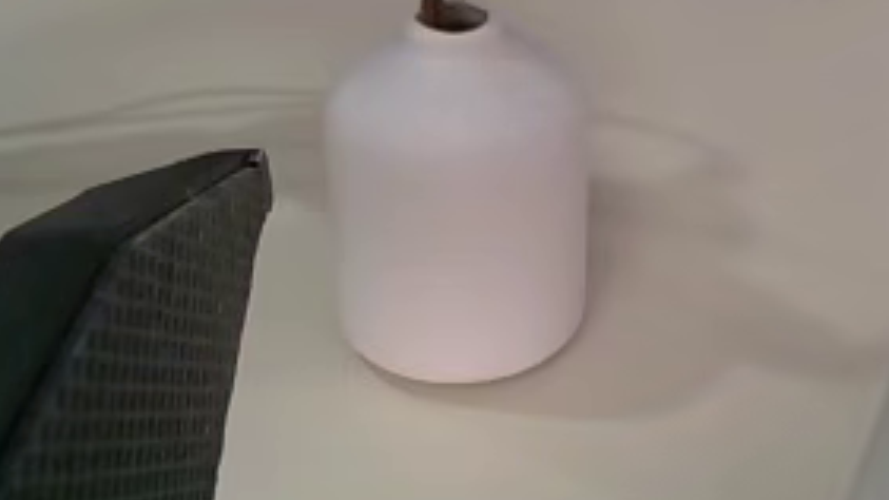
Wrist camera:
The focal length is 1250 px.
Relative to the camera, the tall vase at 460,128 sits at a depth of 33.2 centimetres.
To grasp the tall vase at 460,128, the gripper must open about 7.2 centimetres.
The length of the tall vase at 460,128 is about 10.1 centimetres.
